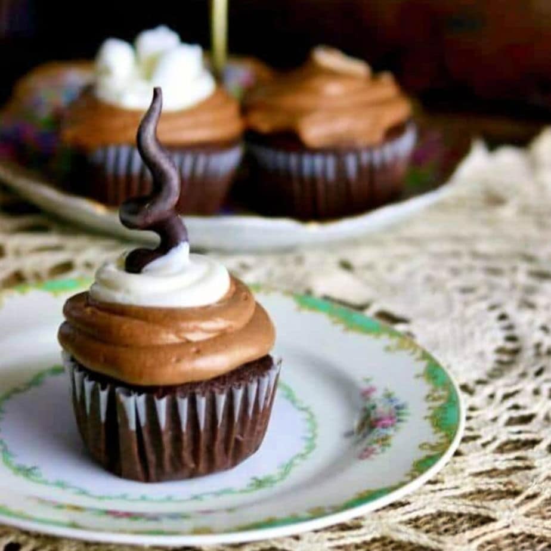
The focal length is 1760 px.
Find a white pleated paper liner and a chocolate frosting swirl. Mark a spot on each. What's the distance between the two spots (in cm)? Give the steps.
White pleated paper liner: pixel (172, 426), depth ≈ 55.7 cm
Chocolate frosting swirl: pixel (167, 339), depth ≈ 54.7 cm
Offset across the image ≈ 2.8 cm
Depth offset = 55.7 - 54.7 = 1.0 cm
Straight-line distance = √(offset across the image² + depth offset²) = √(2.8² + 1.0²) = 3.0 cm
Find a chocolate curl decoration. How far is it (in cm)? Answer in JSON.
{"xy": [158, 198], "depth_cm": 55.6}
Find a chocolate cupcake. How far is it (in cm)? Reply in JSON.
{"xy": [169, 347], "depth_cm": 54.7}
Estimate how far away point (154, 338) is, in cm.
54.7
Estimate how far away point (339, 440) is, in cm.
58.9
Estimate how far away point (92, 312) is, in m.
0.560
